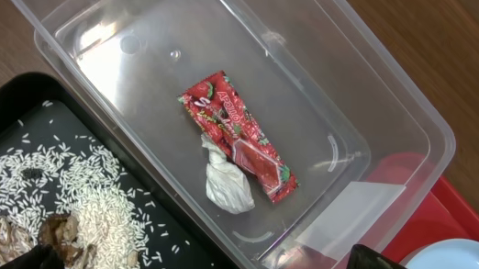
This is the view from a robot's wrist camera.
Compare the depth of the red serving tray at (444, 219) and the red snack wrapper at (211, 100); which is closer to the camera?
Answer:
The red snack wrapper
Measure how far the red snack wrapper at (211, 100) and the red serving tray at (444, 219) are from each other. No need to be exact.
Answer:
Around 29 cm
